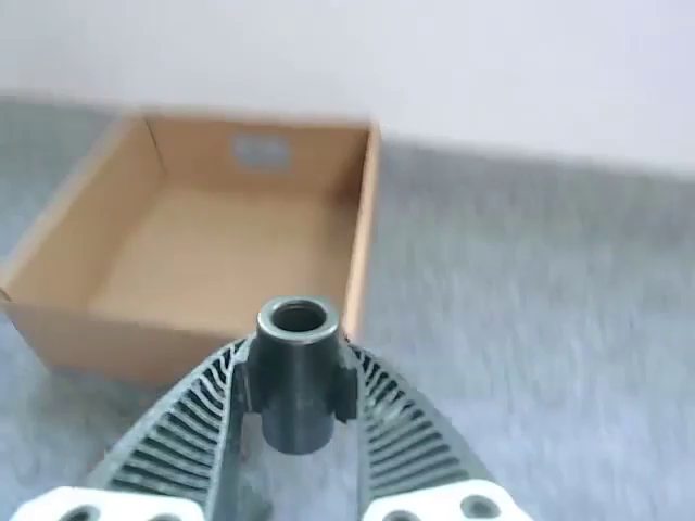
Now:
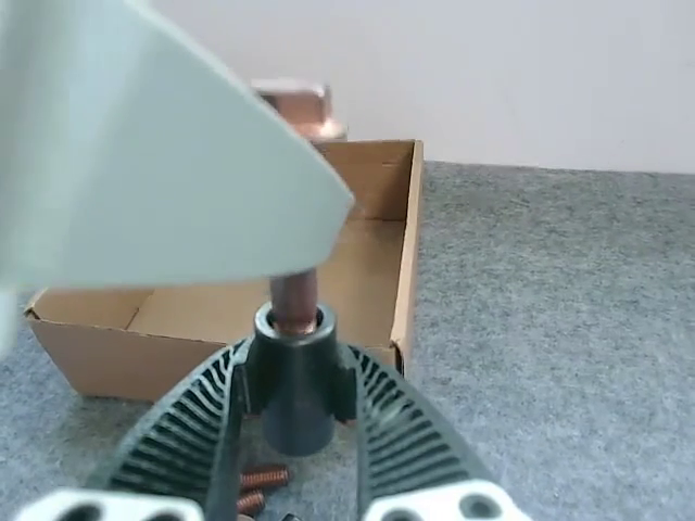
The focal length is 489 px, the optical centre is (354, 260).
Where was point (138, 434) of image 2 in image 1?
on the gripper
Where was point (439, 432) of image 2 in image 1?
on the gripper
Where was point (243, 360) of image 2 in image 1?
on the gripper
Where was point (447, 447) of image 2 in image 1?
on the gripper
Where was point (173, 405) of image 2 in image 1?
on the gripper
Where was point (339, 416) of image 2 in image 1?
on the gripper
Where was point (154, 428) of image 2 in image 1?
on the gripper
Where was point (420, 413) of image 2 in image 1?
on the gripper
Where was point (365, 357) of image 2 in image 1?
on the gripper
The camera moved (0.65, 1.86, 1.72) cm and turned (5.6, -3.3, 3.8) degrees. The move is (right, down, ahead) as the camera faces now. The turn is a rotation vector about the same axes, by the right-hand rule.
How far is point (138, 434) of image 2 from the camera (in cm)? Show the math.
Same point in image 1: it moves with the camera, so can't triangulate
Estimated depth ≈ 8.8 cm
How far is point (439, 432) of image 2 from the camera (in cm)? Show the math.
Same point in image 1: it moves with the camera, so can't triangulate
Estimated depth ≈ 9.0 cm
